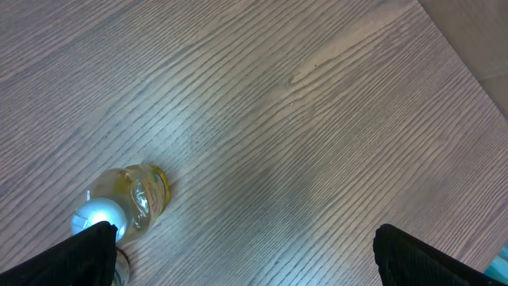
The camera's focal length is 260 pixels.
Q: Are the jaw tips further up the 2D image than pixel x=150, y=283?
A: Yep.
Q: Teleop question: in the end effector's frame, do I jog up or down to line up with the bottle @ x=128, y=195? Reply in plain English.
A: For pointing at the bottle @ x=128, y=195, the required vertical shift in the gripper's own frame is down.
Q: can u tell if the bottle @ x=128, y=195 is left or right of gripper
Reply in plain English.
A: To grasp the bottle @ x=128, y=195, the jaws have to slide left.
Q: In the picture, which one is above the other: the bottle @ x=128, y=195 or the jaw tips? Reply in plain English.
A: The bottle @ x=128, y=195 appears above the jaw tips in the picture.
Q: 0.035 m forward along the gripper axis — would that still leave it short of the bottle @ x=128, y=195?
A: Yep
